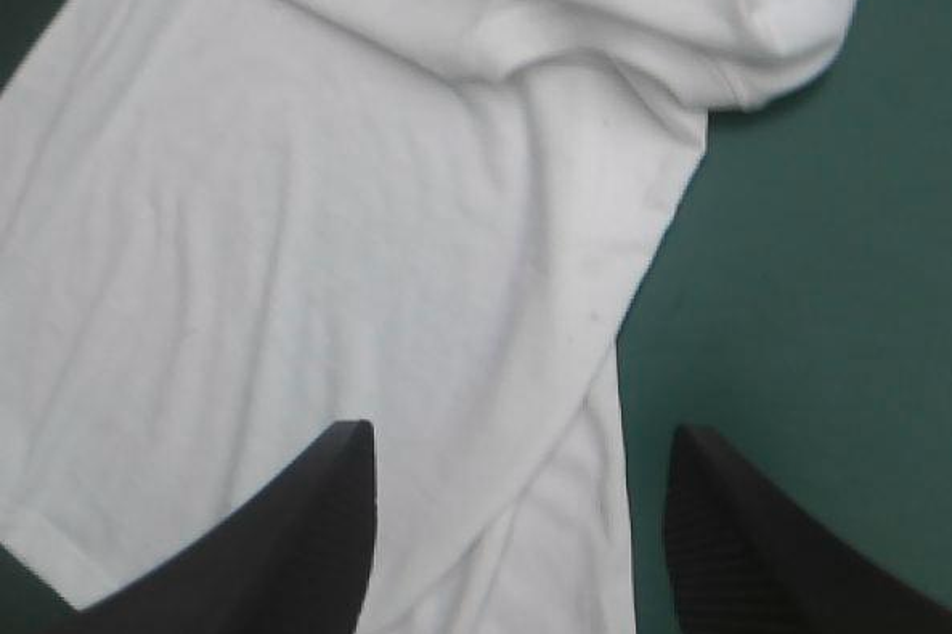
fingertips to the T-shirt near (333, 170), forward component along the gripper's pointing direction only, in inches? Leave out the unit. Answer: 11.5
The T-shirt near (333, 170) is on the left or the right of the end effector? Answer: left
